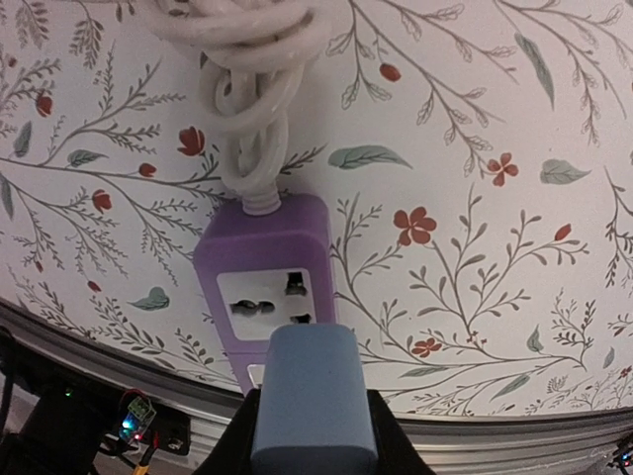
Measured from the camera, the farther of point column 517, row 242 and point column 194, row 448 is point column 194, row 448.
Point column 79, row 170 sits 131 mm from the camera.
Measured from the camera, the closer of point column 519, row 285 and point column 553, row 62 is point column 553, row 62.
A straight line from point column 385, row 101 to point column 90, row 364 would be 260 mm long.
